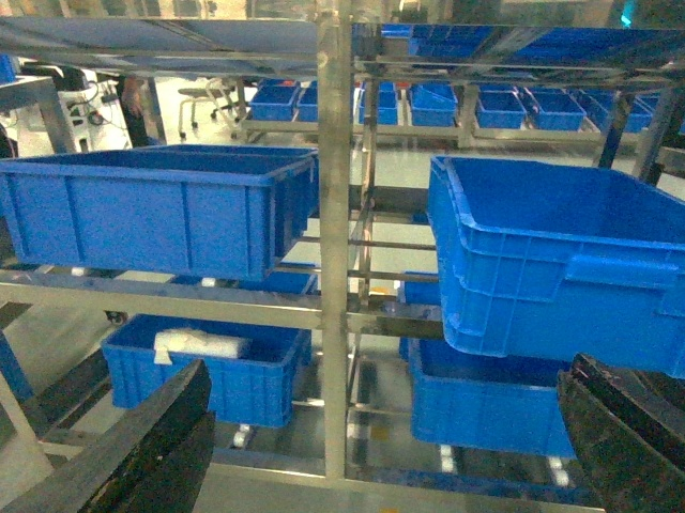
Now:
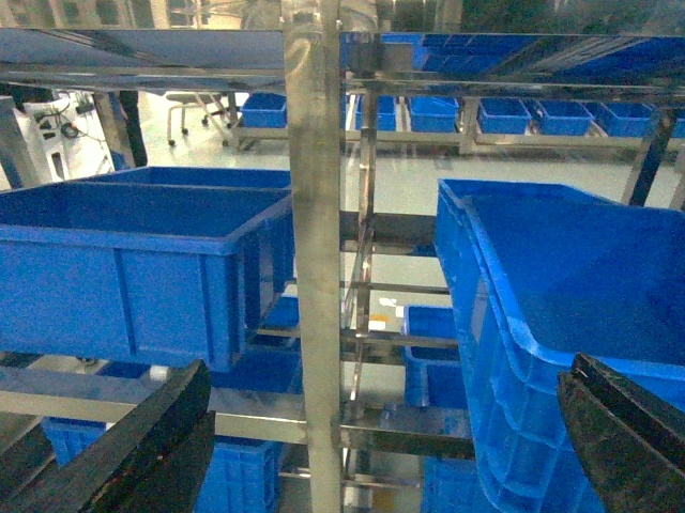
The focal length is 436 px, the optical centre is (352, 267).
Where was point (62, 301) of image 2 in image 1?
[137, 226]
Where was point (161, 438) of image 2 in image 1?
on the gripper
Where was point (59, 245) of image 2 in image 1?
[138, 180]
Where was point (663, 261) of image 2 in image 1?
[604, 210]
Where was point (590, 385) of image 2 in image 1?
on the gripper
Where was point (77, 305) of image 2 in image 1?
[148, 228]
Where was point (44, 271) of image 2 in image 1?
[125, 202]
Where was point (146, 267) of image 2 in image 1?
[203, 197]
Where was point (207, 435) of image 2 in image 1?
on the gripper
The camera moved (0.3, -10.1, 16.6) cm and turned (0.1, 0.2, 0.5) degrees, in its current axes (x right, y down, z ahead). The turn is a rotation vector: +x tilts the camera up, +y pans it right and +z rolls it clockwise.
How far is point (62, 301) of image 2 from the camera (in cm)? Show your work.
In image 1: (137, 226)
Lens distortion: small
Corrected for the turn = (137, 226) rotated by (-0.1, -0.2, -0.5) degrees = (135, 229)
Disparity in x = 135 - 62 = 73 px
Pixels from centre = 135 - 352 = -217 px
Depth = (focal length * move right - pixels from centre * move ahead) / disparity = (436 * 0.3 - (-217) * 16.6) / 73 = (130.8 - (-3602.2)) / 73 = 3733 / 73 = 51.1 cm
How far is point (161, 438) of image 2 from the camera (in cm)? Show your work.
In image 1: it moves with the camera, so can't triangulate
Depth: about 7.7 cm
